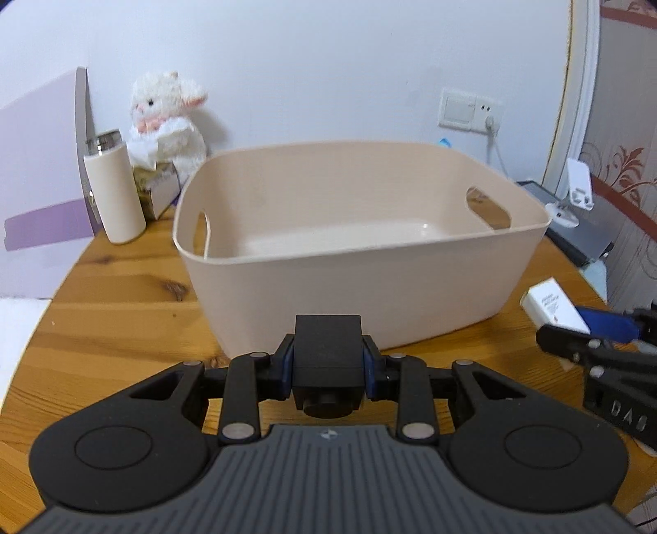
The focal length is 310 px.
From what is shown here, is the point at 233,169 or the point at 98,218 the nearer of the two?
the point at 233,169

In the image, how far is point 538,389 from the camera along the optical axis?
20.8cm

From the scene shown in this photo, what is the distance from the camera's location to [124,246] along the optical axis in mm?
356

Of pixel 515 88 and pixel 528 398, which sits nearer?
pixel 528 398

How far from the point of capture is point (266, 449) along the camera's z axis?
5.3cm

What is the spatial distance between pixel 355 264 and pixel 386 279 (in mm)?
25

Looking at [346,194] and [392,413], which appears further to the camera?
[346,194]

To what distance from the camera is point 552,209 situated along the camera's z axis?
572 millimetres

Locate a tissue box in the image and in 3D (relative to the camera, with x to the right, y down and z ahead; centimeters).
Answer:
[158, 187], at (-26.3, -12.4, 40.8)

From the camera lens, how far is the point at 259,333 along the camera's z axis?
18.5cm

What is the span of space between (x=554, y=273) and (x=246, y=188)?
409 mm

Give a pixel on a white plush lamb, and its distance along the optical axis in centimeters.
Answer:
(166,119), 43.0 centimeters

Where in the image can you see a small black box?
(327, 349)

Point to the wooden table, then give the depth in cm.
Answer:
[123, 312], 26.4 cm

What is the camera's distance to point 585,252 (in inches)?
18.28

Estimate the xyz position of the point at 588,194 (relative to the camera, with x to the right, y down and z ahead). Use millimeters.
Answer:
(560, -158, 471)

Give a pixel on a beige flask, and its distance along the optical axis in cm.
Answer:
[115,189], 31.7 cm

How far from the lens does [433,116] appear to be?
0.592 m

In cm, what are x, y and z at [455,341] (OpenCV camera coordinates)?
(11.3, 6.6, 25.4)

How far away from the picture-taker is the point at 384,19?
0.448 meters

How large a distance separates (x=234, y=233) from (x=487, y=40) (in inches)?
26.47

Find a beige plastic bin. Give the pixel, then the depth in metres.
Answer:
[357, 263], 0.158 metres

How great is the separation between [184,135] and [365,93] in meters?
0.361
